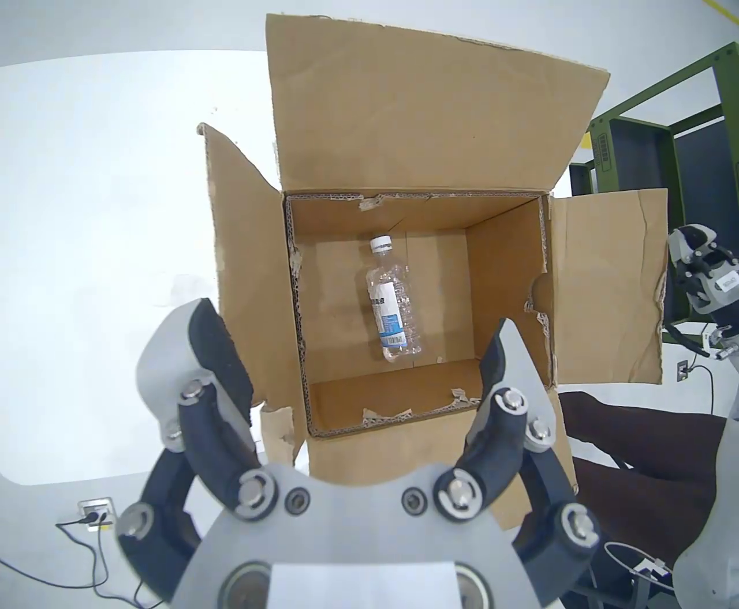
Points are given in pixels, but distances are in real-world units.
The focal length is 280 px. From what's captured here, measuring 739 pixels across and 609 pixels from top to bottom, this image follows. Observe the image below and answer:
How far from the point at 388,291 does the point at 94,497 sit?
1.28 metres

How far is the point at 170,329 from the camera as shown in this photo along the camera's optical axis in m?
0.09

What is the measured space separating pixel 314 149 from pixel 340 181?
0.125 ft

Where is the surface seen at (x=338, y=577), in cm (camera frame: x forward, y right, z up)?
(4.7, -0.4, -4.9)

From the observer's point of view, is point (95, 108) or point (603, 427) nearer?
point (95, 108)

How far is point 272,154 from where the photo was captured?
0.40 meters

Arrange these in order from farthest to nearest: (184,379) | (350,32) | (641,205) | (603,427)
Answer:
(603,427), (641,205), (350,32), (184,379)

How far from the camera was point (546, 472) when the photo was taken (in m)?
0.08

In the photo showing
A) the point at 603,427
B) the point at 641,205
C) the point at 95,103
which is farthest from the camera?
the point at 603,427

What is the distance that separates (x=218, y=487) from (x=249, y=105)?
483 millimetres

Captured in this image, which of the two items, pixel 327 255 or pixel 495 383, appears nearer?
pixel 495 383

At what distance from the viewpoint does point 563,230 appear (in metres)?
0.31

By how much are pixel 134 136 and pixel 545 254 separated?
55.8 centimetres

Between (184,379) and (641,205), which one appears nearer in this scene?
(184,379)

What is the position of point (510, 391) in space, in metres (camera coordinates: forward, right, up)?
(0.085, 0.047, -0.026)

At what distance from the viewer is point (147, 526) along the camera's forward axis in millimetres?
62

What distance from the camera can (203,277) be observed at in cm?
38.1

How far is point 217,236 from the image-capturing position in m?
0.14

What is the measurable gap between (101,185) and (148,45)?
3.198ft

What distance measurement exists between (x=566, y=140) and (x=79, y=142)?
59.4cm

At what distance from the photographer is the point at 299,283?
0.41m

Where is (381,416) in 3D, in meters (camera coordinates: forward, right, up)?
(0.285, 0.022, -0.113)

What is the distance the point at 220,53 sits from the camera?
0.37 metres
